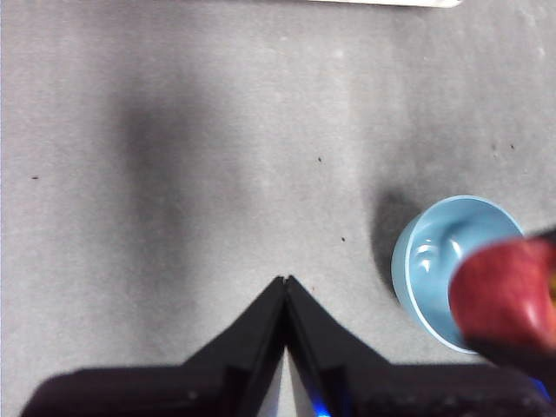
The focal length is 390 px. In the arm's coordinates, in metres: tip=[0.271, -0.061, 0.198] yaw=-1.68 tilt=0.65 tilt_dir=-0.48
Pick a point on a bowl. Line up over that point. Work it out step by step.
Bowl: pixel (460, 225)
Going straight down, the gripper lands at: (220, 305)
Error right in the picture ≈ 0.206 m
Error up in the picture ≈ 0.068 m
Picture right, in the arm's axes = (cos(yaw), sin(yaw)) = (cos(-1.68), sin(-1.68)) = (-0.109, -0.994)
Picture up, in the arm's axes = (-sin(yaw), cos(yaw)) = (0.994, -0.109)
Move = error right × picture right + error up × picture up = 0.206 × (-0.109, -0.994) + 0.068 × (0.994, -0.109) = (0.045, -0.212) m
New position = tip + move = (0.271, -0.061) + (0.045, -0.212) = (0.316, -0.273) m
Length of the move = √(0.045² + (-0.212)²) = 0.217 m
Lined up already (within 0.02 m)? 0.217 ≥ 0.02, so no
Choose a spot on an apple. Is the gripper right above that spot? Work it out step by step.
Apple: pixel (502, 287)
Going straight down, the gripper lands at: (220, 305)
Error right in the picture ≈ 0.144 m
Error up in the picture ≈ 0.010 m
Picture right, in the arm's axes = (cos(yaw), sin(yaw)) = (cos(-1.68), sin(-1.68)) = (-0.109, -0.994)
Picture up, in the arm's axes = (-sin(yaw), cos(yaw)) = (0.994, -0.109)
Move = error right × picture right + error up × picture up = 0.144 × (-0.109, -0.994) + 0.010 × (0.994, -0.109) = (-0.006, -0.144) m
New position = tip + move = (0.271, -0.061) + (-0.006, -0.144) = (0.265, -0.205) m
Length of the move = √((-0.006)² + (-0.144)²) = 0.144 m
Lined up (within 0.02 m)? 0.144 ≥ 0.02, so no
